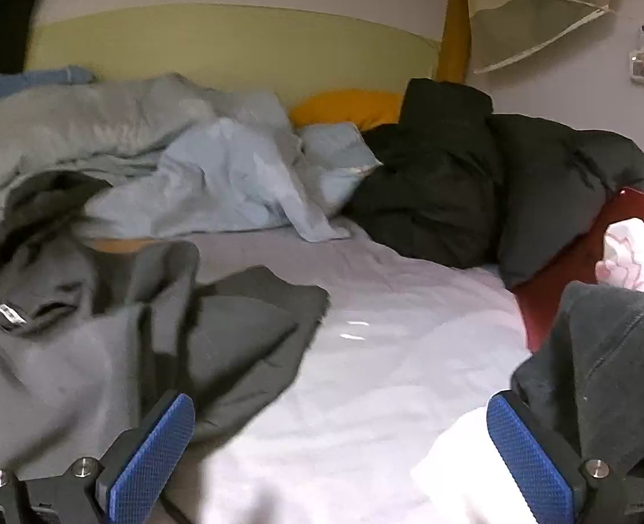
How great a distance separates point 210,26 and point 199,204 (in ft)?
2.380

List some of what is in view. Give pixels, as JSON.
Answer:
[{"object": "grey hoodie", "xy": [74, 362]}]

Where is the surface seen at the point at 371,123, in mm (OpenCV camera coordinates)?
(130, -375, 894)

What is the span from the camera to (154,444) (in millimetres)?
78

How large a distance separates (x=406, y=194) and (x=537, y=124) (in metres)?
0.295

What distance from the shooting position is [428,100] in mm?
554

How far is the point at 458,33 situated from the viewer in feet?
3.233

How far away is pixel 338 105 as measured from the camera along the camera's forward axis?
2.993 ft

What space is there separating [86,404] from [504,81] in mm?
1162

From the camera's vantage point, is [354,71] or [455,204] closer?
[455,204]

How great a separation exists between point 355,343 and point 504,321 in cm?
19.5

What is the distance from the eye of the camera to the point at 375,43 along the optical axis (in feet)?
3.319

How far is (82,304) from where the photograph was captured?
0.257 m

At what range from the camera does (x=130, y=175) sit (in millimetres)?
657

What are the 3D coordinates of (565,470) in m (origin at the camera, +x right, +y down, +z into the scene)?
(0.055, 0.047, 0.055)

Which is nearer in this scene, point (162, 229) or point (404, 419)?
point (404, 419)

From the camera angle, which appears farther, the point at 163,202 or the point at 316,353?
the point at 163,202

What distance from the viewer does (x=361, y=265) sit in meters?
0.485
